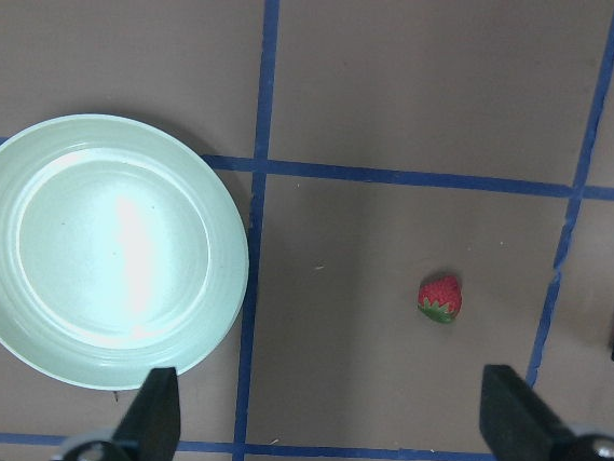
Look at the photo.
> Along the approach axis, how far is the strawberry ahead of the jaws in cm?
Around 21.2 centimetres
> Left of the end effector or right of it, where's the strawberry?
Right
